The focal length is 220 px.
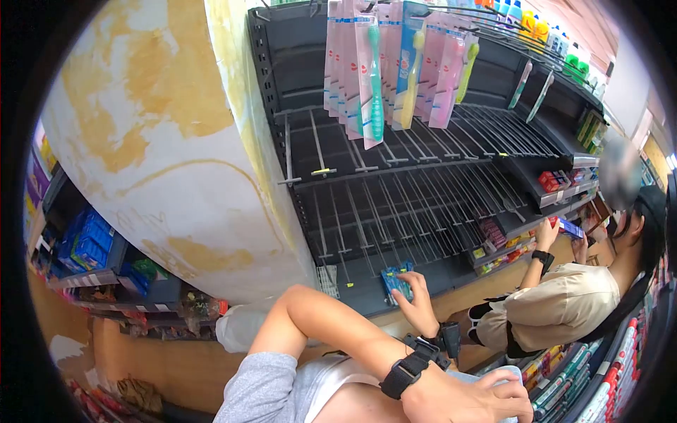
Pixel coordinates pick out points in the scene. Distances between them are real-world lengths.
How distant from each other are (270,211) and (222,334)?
70.4 cm

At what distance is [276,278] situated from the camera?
762 millimetres

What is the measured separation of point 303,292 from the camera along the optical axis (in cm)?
28.1

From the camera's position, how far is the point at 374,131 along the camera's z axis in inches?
11.80

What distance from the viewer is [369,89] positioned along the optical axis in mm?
243

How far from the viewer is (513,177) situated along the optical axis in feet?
2.422

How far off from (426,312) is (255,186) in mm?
408

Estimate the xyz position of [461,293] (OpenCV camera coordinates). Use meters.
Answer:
(0.810, 0.522, 1.404)

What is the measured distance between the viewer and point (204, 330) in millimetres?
1042

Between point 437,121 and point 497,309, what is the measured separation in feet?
2.288

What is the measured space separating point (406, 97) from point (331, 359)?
0.408 m

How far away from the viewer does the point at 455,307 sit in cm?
138.6

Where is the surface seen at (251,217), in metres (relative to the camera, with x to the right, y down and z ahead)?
(-0.227, -0.012, 0.447)

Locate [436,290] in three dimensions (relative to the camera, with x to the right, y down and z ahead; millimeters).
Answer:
(654, 529, 1545)

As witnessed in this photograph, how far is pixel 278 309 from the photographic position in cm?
26.2

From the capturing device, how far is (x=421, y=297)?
0.392m
